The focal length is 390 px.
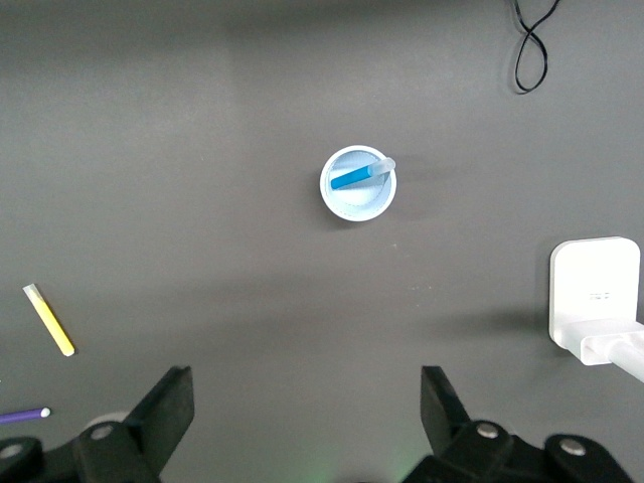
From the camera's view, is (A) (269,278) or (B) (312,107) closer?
(B) (312,107)

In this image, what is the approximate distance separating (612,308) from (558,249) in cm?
12.2

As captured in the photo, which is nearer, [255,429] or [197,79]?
[197,79]

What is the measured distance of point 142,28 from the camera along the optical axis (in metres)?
0.530

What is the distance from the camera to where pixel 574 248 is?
1.830 feet

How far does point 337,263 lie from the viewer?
1.951 feet

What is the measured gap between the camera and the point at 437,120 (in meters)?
0.538

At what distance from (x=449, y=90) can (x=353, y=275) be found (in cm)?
29.5

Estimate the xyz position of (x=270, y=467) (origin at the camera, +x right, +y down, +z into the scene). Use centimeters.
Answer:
(-9.8, 40.1, 69.1)

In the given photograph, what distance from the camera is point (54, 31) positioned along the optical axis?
0.537m

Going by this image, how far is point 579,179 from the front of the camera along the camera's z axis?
1.795 feet

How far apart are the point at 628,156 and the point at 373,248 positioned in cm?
37.5

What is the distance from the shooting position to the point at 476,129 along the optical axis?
1.767ft

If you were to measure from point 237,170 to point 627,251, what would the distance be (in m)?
0.573

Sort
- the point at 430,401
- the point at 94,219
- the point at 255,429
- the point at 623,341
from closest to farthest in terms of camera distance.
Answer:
the point at 430,401
the point at 623,341
the point at 94,219
the point at 255,429

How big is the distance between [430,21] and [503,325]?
0.454 metres

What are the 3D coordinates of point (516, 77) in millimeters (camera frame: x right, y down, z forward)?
(253, -218, 509)

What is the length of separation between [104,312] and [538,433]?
2.460 ft

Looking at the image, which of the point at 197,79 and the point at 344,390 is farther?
the point at 344,390

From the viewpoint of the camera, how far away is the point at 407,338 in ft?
2.028

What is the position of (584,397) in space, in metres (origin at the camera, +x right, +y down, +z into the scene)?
(0.422, 0.252, 0.627)

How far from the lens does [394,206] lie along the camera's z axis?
0.570 meters

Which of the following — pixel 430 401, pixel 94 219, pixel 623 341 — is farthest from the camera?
pixel 94 219
